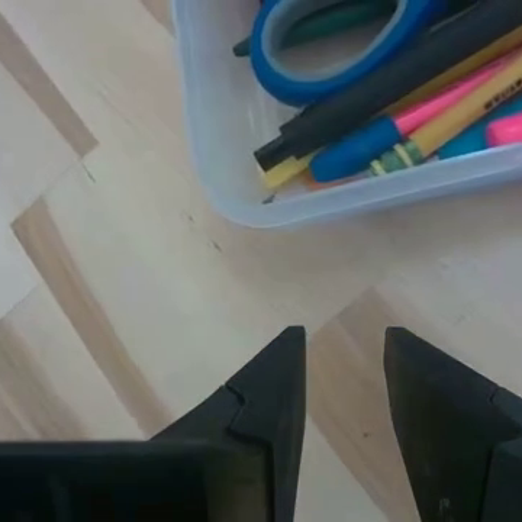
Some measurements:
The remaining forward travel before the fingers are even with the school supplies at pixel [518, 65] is 0.03 metres.
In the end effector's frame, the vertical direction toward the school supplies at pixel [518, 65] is up.
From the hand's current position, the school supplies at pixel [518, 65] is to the right.
